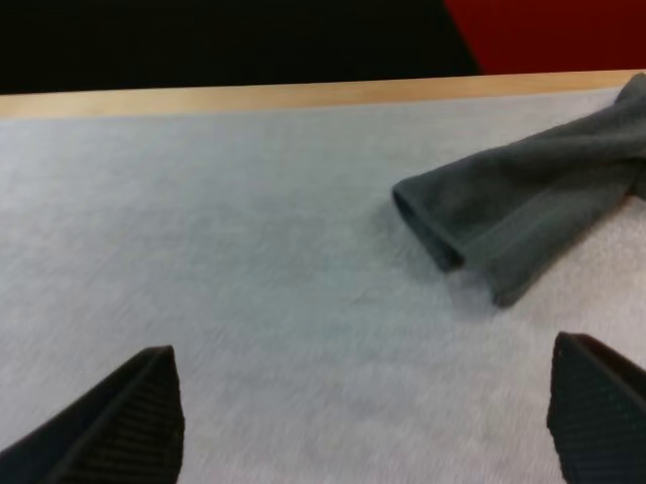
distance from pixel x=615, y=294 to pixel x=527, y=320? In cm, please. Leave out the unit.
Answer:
6.2
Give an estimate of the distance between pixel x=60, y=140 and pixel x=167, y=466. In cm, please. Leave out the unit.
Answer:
69.0
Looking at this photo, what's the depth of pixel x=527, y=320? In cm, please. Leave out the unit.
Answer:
44.0
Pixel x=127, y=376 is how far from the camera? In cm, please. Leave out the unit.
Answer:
9.6
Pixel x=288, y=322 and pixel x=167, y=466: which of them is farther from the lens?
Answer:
pixel x=288, y=322
